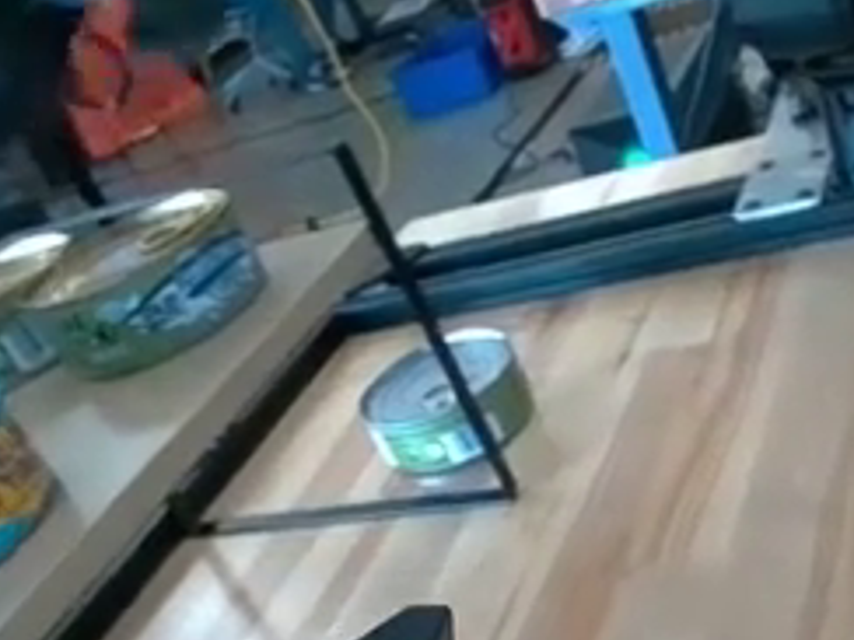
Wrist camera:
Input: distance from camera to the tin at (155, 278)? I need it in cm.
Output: Around 39.1 centimetres.
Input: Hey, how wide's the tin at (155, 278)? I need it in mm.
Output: Around 78 millimetres.
